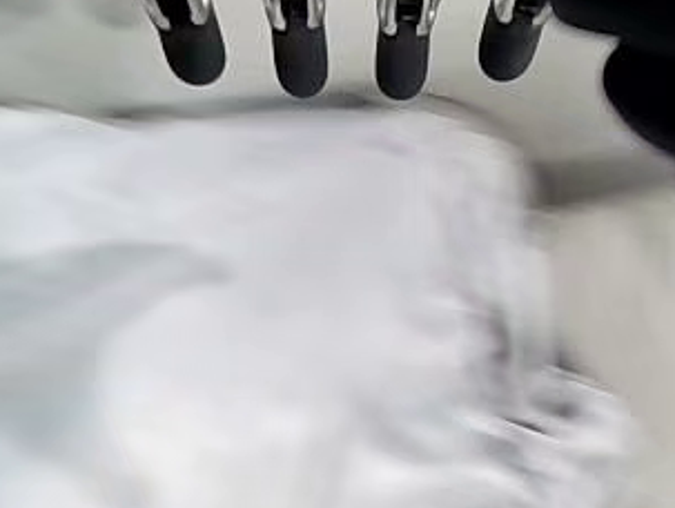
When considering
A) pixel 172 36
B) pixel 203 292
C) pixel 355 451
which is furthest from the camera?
pixel 355 451

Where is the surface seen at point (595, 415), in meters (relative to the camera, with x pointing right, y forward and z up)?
(0.185, 0.490, -0.116)

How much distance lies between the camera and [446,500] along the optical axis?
1.370 ft

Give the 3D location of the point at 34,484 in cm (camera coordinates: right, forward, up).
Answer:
(-12.6, 30.6, -9.6)

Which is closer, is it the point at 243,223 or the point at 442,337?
the point at 243,223

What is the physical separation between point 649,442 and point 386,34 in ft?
1.582

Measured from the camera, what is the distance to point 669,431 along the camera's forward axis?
52.1cm

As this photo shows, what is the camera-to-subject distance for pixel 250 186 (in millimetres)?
331

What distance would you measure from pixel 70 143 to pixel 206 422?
13.7 centimetres

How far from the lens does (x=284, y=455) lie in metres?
0.344

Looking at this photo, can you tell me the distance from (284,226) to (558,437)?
284 mm

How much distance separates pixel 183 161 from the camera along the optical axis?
1.050 feet

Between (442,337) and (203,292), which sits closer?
(203,292)

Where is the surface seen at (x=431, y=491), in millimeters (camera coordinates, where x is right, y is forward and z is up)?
(55, 409, -139)

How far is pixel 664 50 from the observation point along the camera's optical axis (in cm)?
5.4

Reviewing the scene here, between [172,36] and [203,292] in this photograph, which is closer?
[172,36]

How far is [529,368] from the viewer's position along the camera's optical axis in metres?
0.492

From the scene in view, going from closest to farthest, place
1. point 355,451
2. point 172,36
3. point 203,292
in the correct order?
point 172,36, point 203,292, point 355,451

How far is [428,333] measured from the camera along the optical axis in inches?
15.55

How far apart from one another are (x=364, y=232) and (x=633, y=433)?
0.990ft

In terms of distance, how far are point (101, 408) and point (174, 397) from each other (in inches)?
1.16

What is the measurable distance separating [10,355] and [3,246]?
0.147 ft

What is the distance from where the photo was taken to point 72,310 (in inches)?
11.86
